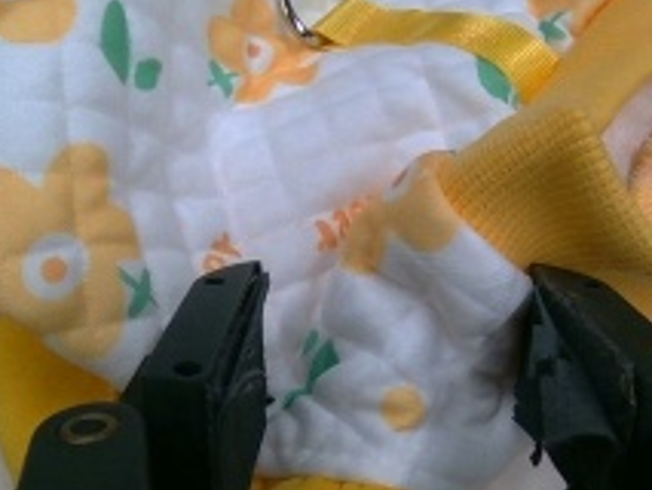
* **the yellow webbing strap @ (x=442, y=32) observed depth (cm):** 13.2
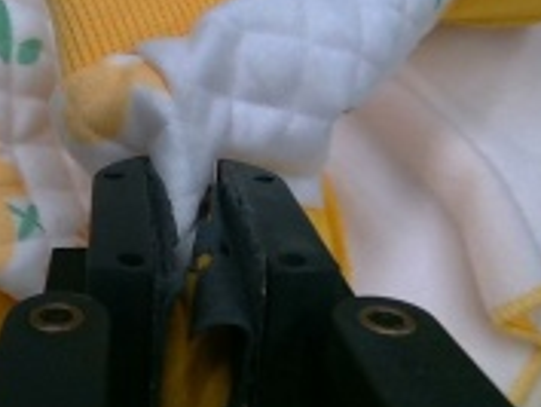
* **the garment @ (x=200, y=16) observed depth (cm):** 9.9
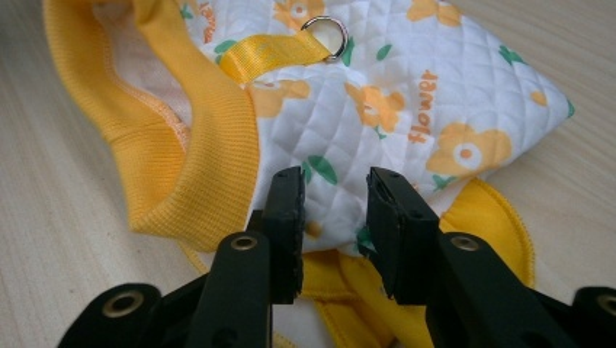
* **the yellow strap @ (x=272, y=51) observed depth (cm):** 12.2
